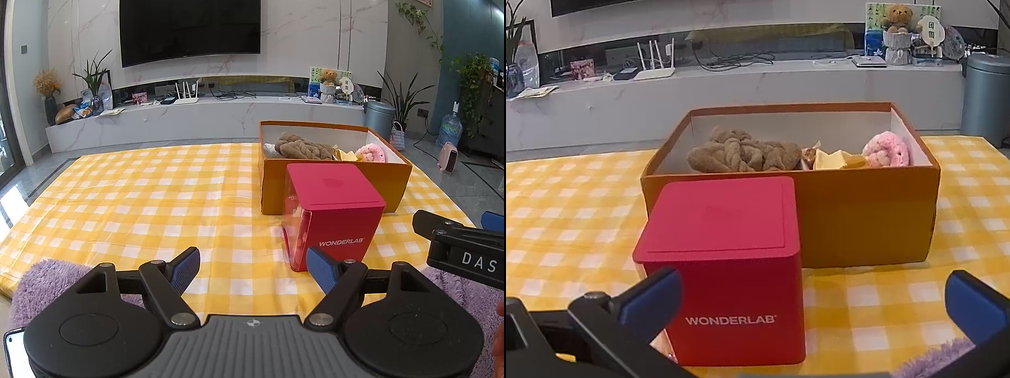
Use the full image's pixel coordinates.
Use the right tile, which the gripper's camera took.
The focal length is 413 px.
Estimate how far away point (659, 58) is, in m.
1.938
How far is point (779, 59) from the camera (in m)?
2.030
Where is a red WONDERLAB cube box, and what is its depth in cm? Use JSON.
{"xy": [735, 272], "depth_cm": 27.0}
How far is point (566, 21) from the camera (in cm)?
184.5
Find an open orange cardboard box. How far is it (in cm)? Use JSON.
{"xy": [865, 222], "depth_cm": 41.0}
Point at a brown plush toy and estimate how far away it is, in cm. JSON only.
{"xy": [742, 151], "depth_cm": 46.9}
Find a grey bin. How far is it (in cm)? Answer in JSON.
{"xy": [989, 99], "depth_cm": 168.2}
